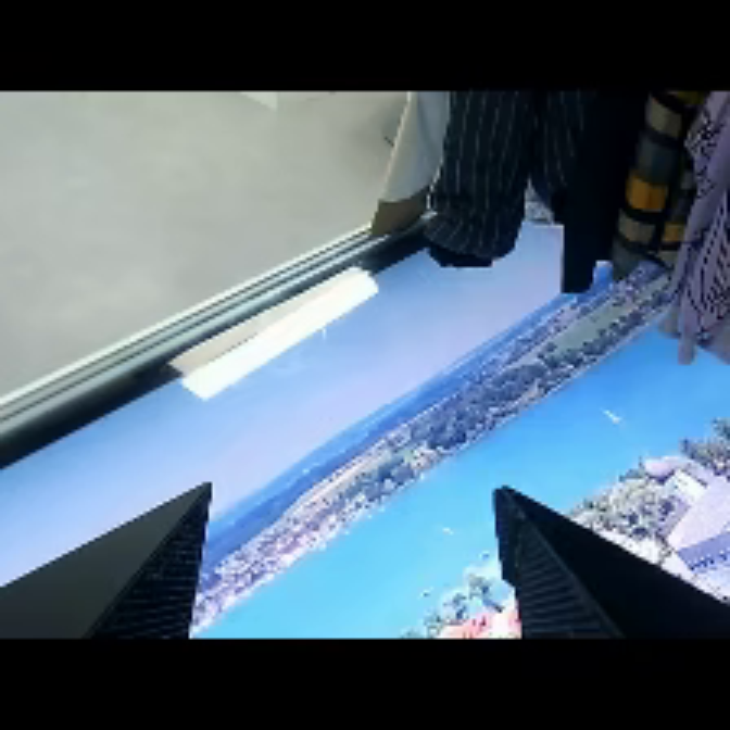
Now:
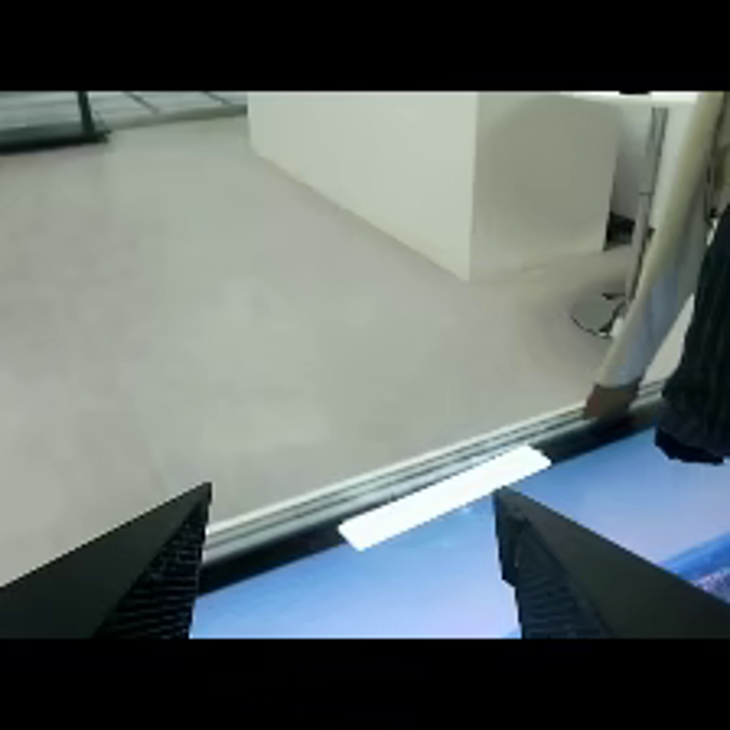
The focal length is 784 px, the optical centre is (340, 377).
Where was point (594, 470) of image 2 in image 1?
[381, 289]
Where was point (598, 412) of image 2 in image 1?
[386, 229]
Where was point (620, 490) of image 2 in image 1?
[406, 305]
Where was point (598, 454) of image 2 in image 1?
[384, 272]
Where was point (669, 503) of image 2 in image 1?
[452, 311]
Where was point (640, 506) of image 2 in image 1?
[424, 318]
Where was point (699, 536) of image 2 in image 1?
[478, 339]
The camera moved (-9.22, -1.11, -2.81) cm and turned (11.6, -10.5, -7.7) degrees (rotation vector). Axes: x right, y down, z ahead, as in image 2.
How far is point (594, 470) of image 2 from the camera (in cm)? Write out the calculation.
Same point in image 1: (381, 289)
Lens distortion: small
With the camera's turn undone = (381, 289) rotated by (-11.6, 10.5, 7.7) degrees = (529, 464)
Shift in x = 529 - 594 = -65 px
Pixels from centre = 529 - 340 = 189 px
Depth = (focal length * move right - pixels from centre * move ahead) / shift = (784 * (-9.22) - 189 * (-2.81)) / (-65) = (-7228.48 - (-531.09)) / (-65) = -6697.39 / (-65) = 103.0 cm
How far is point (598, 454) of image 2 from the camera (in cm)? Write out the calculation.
Same point in image 1: (384, 272)
Lens distortion: small
With the camera's turn undone = (384, 272) rotated by (-11.6, 10.5, 7.7) degrees = (534, 448)
Shift in x = 534 - 598 = -64 px
Pixels from centre = 534 - 340 = 194 px
Depth = (focal length * move right - pixels from centre * move ahead) / shift = (784 * (-9.22) - 194 * (-2.81)) / (-64) = (-7228.48 - (-545.14)) / (-64) = -6683.34 / (-64) = 104.4 cm
